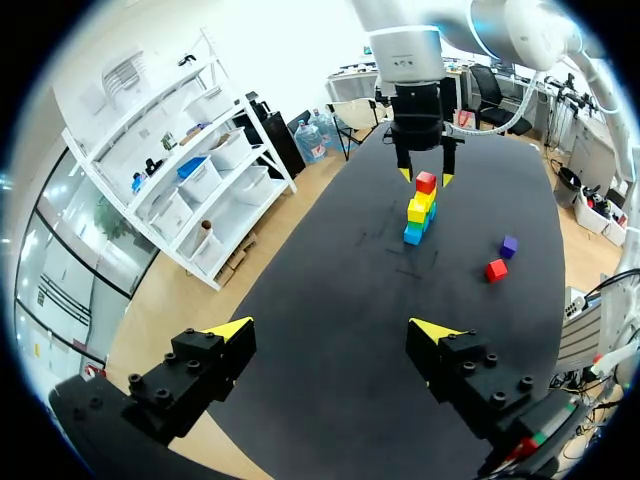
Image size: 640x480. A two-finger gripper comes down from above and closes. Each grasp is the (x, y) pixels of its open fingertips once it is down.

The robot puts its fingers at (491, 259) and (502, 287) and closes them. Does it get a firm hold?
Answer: Yes

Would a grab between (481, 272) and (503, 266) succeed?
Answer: Yes

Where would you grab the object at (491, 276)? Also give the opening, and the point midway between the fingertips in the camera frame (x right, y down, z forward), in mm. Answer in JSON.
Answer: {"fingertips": [[491, 293], [497, 256]], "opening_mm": 81, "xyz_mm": [311, 56, 304]}

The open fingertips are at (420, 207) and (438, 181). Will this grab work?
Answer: Yes

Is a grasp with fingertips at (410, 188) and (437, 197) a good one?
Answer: Yes

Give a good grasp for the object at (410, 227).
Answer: [[409, 192], [439, 196]]

